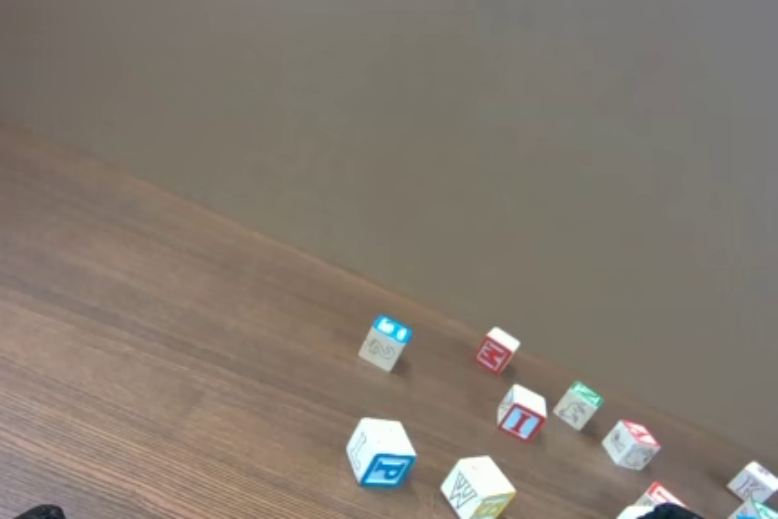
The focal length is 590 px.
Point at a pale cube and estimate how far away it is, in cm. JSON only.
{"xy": [379, 450], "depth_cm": 35.4}
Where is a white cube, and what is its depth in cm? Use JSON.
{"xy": [476, 487], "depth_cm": 36.6}
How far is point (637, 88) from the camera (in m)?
0.520
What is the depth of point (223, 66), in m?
0.551
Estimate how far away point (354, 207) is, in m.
0.601
